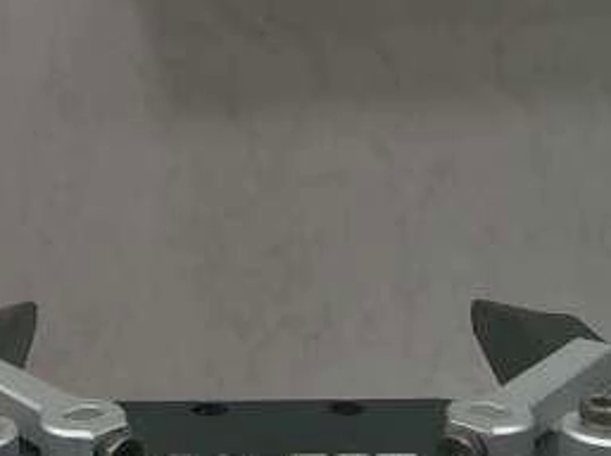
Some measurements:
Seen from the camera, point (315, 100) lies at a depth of 23 inches.
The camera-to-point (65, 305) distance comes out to 24 inches.
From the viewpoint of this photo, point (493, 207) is 23 inches away.
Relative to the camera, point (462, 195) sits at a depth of 23 inches.
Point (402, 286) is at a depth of 24 inches.
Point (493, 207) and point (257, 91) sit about 6 inches from each other.
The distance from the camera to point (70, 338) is 25 inches.
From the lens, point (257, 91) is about 23 inches away.
